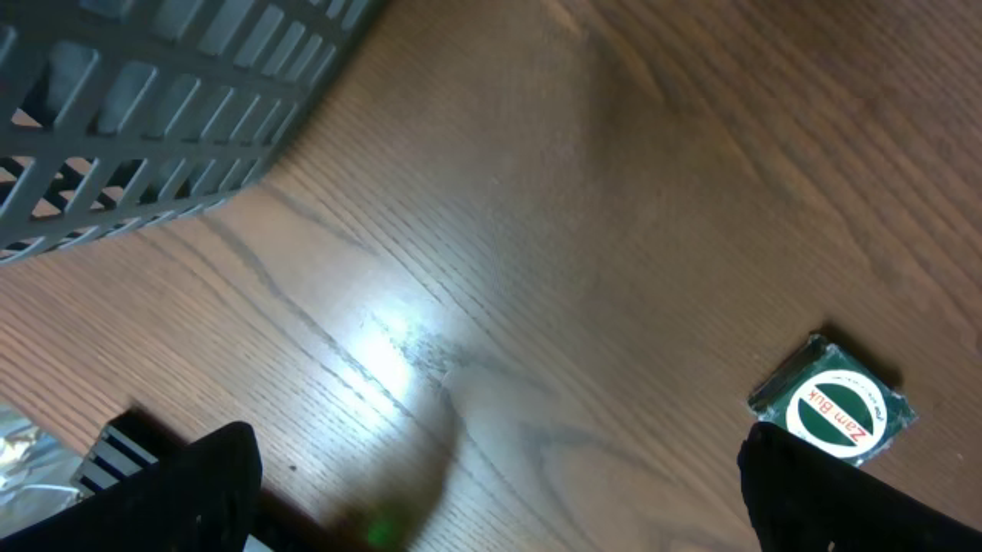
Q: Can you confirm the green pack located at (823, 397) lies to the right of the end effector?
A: yes
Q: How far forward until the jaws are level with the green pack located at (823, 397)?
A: The green pack located at (823, 397) is 15.9 centimeters ahead.
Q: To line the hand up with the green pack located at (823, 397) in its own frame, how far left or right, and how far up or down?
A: Aligning the claw with the green pack located at (823, 397) in gripper coordinates takes 19.4 centimeters right and 11.9 centimeters down.
